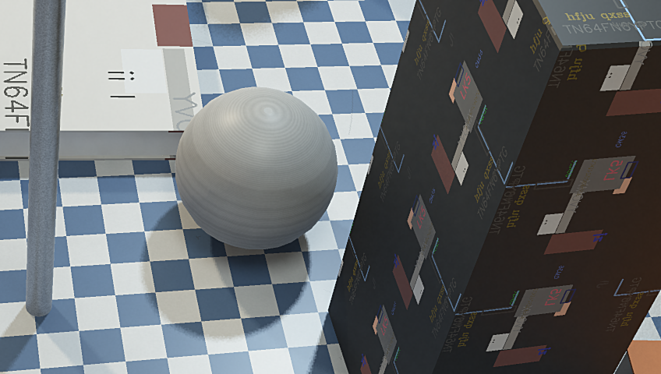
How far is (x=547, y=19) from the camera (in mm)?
308

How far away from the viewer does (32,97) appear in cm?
38.8

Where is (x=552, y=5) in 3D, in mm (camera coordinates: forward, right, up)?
(312, 50, 41)

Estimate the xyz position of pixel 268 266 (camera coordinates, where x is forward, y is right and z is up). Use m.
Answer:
(0.491, -0.022, -0.028)

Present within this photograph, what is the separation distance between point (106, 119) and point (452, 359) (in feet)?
0.588

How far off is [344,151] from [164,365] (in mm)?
125

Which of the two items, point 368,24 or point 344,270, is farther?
point 368,24

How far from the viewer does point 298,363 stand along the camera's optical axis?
0.465 metres

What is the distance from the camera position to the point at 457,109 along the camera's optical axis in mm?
358

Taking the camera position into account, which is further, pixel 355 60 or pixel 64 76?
pixel 355 60

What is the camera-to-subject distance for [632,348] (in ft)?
1.492

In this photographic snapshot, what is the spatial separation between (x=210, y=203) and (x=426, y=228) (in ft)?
0.333

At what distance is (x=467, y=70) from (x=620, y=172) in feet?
0.151

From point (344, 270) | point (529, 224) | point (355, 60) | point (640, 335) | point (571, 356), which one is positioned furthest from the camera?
point (355, 60)

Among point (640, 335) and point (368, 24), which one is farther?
point (368, 24)

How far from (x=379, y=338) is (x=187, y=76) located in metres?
0.148

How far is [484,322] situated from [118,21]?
0.229 meters

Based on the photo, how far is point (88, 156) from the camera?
20.09 inches

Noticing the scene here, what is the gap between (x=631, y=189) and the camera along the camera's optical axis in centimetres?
34.9

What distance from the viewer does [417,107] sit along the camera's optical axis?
385 millimetres

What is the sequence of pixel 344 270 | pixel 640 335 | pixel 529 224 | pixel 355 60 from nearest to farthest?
pixel 529 224
pixel 344 270
pixel 640 335
pixel 355 60

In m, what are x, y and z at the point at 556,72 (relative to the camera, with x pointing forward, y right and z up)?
(0.307, 0.050, 0.026)

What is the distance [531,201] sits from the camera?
34.2 centimetres
